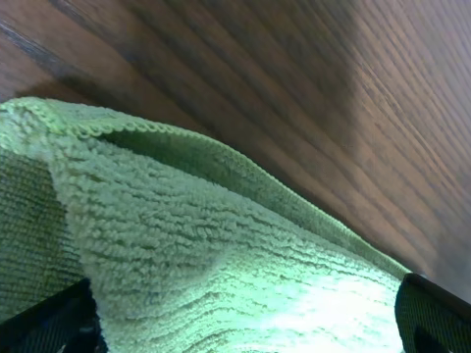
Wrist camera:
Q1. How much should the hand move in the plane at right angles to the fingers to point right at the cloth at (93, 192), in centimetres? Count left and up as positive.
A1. (+4, +4)

